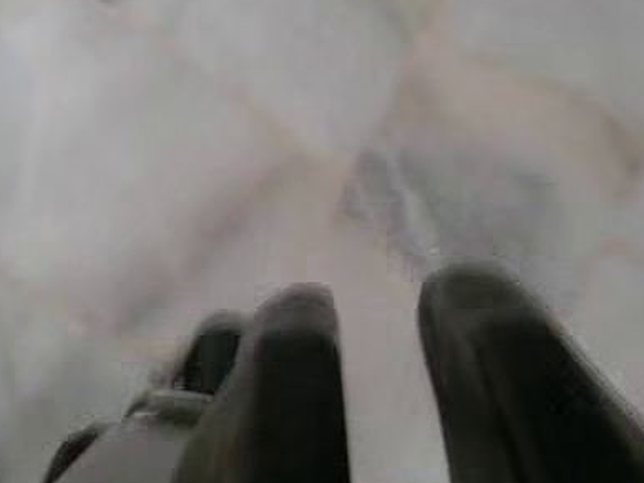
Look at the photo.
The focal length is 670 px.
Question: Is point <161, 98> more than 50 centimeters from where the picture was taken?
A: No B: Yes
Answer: B

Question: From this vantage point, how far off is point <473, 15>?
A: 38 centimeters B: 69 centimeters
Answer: B

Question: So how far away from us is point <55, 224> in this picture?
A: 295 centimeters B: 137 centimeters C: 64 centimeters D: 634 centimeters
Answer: C

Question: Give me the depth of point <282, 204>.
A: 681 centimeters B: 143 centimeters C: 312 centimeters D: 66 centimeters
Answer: D

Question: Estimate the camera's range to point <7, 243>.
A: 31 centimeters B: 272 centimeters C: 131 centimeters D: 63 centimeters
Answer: D

